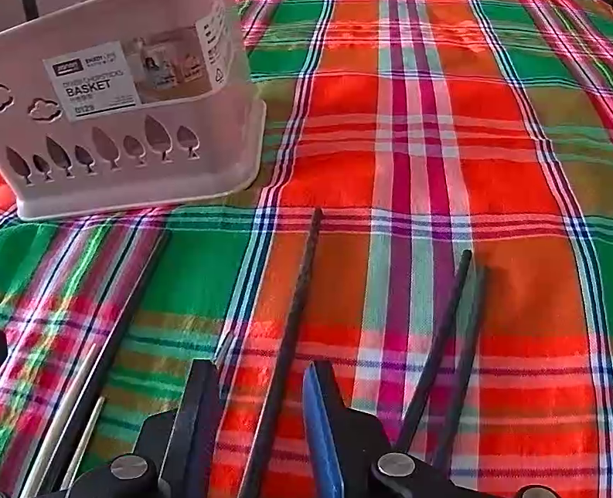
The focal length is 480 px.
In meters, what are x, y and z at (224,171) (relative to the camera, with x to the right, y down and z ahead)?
(-0.039, -0.037, 0.225)

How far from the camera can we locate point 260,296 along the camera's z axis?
0.183m

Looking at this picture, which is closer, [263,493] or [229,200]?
[263,493]

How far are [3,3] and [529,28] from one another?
378 millimetres

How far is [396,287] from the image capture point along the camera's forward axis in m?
0.177

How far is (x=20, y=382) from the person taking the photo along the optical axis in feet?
0.541

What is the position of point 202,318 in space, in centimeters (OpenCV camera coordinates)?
(-4.0, 2.7, 18.0)

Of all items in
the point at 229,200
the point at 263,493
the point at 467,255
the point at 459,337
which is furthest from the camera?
the point at 229,200

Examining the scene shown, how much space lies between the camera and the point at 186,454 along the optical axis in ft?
0.264

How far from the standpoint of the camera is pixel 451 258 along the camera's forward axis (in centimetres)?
18.2

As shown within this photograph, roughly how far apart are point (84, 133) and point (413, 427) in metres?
0.189

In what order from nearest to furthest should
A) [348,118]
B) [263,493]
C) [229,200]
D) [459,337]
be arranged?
[263,493]
[459,337]
[229,200]
[348,118]

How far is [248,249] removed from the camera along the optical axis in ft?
0.659

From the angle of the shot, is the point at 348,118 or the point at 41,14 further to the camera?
the point at 348,118

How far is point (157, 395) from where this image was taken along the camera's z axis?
159 mm

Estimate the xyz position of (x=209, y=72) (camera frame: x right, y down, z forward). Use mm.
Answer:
(-40, -75, 188)

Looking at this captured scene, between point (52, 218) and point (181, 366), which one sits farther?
point (52, 218)

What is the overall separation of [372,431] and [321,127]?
0.194 m

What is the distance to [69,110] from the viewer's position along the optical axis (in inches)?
7.59

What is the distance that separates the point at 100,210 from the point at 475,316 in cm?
19.0

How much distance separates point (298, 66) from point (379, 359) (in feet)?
0.744

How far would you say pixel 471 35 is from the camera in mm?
329

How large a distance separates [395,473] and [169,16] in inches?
6.73
